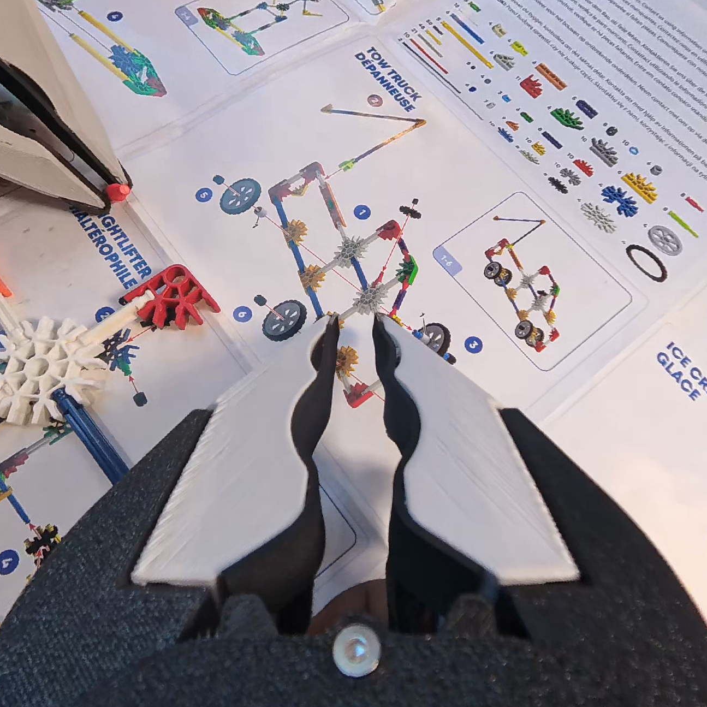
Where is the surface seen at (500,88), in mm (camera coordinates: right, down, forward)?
(70, -125, 212)

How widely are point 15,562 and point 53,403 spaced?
0.159 ft

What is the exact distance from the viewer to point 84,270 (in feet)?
0.554

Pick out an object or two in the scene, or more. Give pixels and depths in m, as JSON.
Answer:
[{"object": "instruction sheet", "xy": [575, 437], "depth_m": 0.154}]

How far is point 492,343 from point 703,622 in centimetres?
11.7

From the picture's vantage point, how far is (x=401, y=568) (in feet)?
0.250

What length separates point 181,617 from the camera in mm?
58

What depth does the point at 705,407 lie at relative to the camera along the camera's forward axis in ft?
0.523

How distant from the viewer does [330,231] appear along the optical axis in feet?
0.591

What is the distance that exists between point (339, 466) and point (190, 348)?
2.69 inches

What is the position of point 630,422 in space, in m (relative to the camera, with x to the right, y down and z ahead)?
(0.100, 0.025, 0.156)

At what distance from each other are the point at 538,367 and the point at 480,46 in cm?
16.7

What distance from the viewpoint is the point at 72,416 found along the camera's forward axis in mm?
144

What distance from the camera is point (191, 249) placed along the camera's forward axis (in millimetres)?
174

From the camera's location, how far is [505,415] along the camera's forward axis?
92mm
